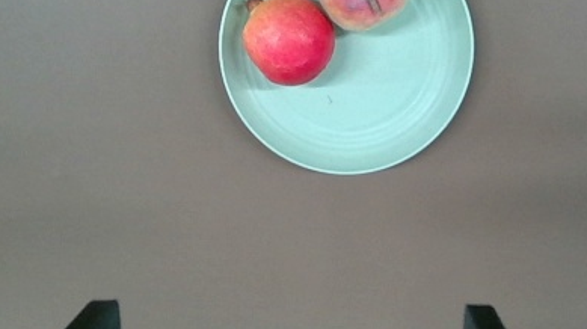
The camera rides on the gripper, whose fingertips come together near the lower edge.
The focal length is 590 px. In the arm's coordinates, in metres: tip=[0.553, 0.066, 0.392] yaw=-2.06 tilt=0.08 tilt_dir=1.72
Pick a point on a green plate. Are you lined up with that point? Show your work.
Green plate: at (394, 83)
Where the gripper would land: (347, 100)
Offset right in the picture ≈ 0.044 m
Offset up in the picture ≈ 0.015 m
Picture right, in the arm's axes = (cos(yaw), sin(yaw)) = (cos(-2.06), sin(-2.06)) = (-0.470, -0.883)
Picture up, in the arm's axes = (-sin(yaw), cos(yaw)) = (0.883, -0.470)
Move = offset right × picture right + offset up × picture up = 0.044 × (-0.470, -0.883) + 0.015 × (0.883, -0.470) = (-0.007, -0.046) m
New position = tip + move = (0.553, 0.066) + (-0.007, -0.046) = (0.546, 0.020) m
Length of the move = √((-0.007)² + (-0.046)²) = 0.047 m
Lined up (within 0.02 m)? 0.047 ≥ 0.02, so no
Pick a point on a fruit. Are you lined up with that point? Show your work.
Fruit: at (287, 35)
Where the gripper would land: (347, 100)
Offset right in the picture ≈ -0.045 m
Offset up in the picture ≈ 0.065 m
Picture right, in the arm's axes = (cos(yaw), sin(yaw)) = (cos(-2.06), sin(-2.06)) = (-0.470, -0.883)
Picture up, in the arm's axes = (-sin(yaw), cos(yaw)) = (0.883, -0.470)
Move = offset right × picture right + offset up × picture up = -0.045 × (-0.470, -0.883) + 0.065 × (0.883, -0.470) = (0.079, 0.009) m
New position = tip + move = (0.553, 0.066) + (0.079, 0.009) = (0.632, 0.075) m
Length of the move = √(0.079² + 0.009²) = 0.080 m
Lined up (within 0.02 m)? 0.080 ≥ 0.02, so no
